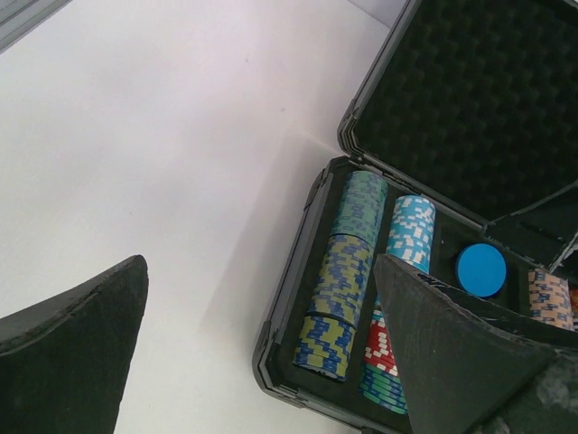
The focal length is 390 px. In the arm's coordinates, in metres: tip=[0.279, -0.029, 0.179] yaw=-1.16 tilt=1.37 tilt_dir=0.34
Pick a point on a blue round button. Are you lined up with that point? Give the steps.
Blue round button: pixel (480, 268)
Going straight down, the gripper lands at: (185, 338)
Error right in the image ~ 0.264 m
Error up in the image ~ 0.071 m
Image right, in the arm's axes = (cos(yaw), sin(yaw)) = (cos(-1.16), sin(-1.16)) = (0.399, -0.917)
Image up, in the arm's axes = (-sin(yaw), cos(yaw)) = (0.917, 0.399)
Move = error right * image right + error up * image up = 0.264 * (0.399, -0.917) + 0.071 * (0.917, 0.399) = (0.170, -0.214) m
Goal = tip + move = (0.279, -0.029) + (0.170, -0.214) = (0.449, -0.243) m
Length of the move = sqrt(0.170**2 + (-0.214)**2) = 0.273 m
Lined up (within 0.02 m)? 0.273 >= 0.02, so no
